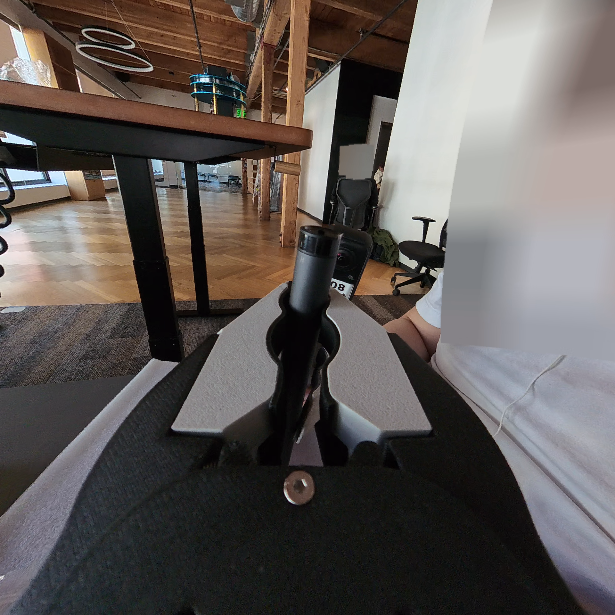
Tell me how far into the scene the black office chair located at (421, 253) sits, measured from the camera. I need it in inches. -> About 92.7 inches.
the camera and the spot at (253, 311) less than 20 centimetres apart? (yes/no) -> Yes.
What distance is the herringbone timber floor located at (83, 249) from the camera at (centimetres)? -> About 288.3 centimetres.
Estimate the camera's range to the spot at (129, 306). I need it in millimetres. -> About 1885 millimetres.
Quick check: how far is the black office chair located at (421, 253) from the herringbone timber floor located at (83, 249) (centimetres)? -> About 358.2 centimetres.
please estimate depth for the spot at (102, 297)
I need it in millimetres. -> About 1969 millimetres.
